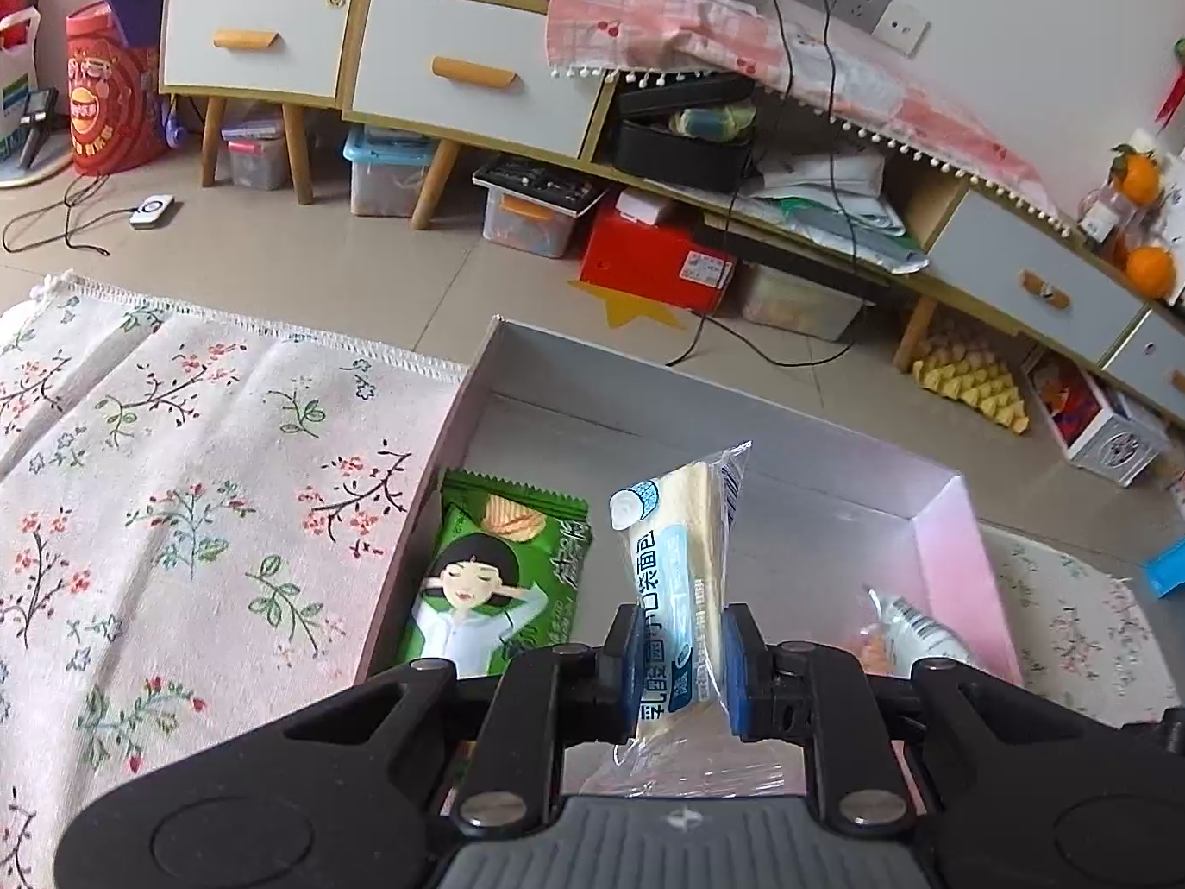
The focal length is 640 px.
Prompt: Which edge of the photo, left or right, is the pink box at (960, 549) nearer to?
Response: right

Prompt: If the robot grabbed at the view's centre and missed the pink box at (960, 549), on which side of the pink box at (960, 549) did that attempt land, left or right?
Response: left

